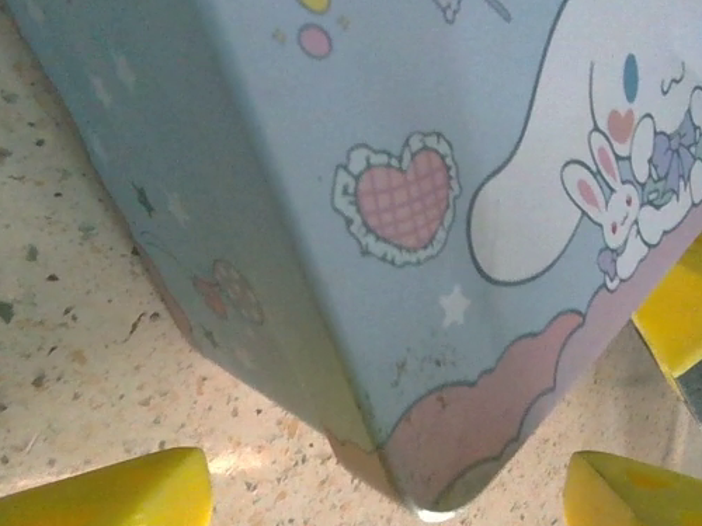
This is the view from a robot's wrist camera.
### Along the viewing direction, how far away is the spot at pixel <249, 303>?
3.2 inches

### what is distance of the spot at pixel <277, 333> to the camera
3.0 inches

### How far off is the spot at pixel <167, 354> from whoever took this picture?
5.0 inches

